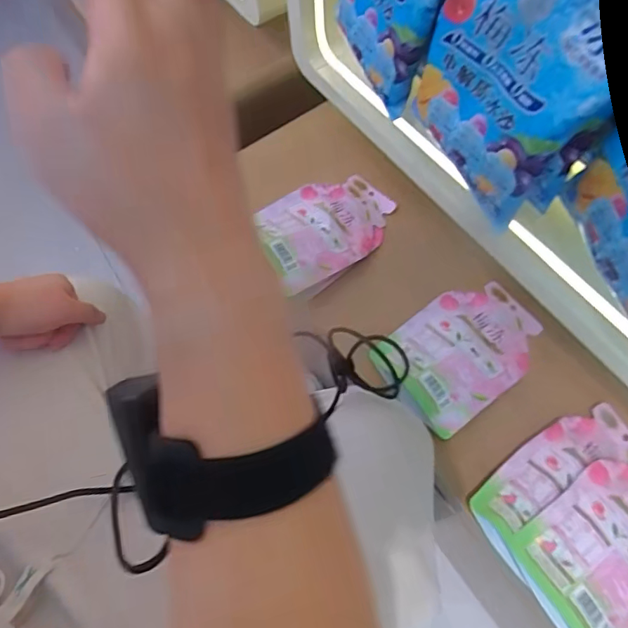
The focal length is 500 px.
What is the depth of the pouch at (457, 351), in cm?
58.2
